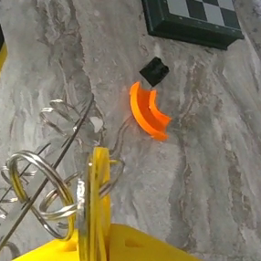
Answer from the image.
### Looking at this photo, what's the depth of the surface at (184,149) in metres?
0.531 m.

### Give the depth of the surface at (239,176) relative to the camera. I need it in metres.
0.574 m.

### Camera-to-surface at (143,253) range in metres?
0.078 m.

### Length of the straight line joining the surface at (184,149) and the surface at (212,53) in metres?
0.210 m.

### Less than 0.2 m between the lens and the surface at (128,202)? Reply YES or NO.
NO.

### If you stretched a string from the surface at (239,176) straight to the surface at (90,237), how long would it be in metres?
0.534 m.

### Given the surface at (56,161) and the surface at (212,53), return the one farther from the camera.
The surface at (212,53).

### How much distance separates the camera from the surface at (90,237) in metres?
0.072 m.

